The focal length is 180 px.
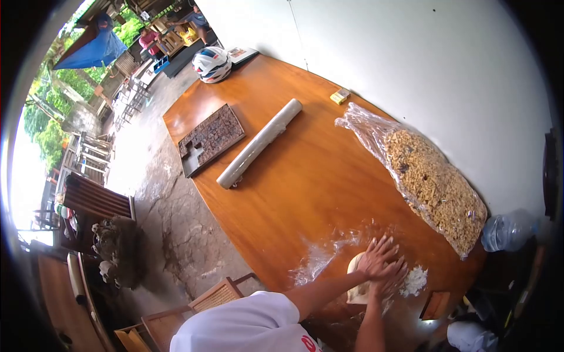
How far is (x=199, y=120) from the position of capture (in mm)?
1045

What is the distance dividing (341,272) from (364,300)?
0.486 feet

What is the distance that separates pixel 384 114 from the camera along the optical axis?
0.696 meters

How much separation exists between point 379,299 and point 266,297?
1.463 ft

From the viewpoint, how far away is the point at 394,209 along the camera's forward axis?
58.5 centimetres

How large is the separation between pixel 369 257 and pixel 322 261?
17.3 cm

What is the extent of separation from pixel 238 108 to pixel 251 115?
5.16 inches

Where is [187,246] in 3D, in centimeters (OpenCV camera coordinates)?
(-103.9, 79.9, 169.4)

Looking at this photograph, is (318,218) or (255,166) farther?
(255,166)

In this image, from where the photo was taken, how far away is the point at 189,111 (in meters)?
1.162

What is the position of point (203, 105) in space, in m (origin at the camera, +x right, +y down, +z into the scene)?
(-0.549, -0.488, 1.122)

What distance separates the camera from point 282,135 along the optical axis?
2.728ft

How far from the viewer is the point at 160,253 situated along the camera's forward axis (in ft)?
5.699

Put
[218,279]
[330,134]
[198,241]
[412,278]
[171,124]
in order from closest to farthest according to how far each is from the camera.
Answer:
[412,278] → [330,134] → [171,124] → [218,279] → [198,241]

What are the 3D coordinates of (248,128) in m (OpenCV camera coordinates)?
(-0.176, -0.241, 0.919)

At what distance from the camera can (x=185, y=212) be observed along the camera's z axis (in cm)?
186.7

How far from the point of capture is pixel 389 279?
1.470ft

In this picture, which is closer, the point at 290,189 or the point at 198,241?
the point at 290,189

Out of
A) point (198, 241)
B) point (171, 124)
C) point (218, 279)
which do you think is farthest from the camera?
point (198, 241)

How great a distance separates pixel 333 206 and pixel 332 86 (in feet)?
2.051

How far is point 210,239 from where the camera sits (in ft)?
5.379

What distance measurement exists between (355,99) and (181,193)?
207.2cm

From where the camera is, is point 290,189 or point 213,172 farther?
point 213,172
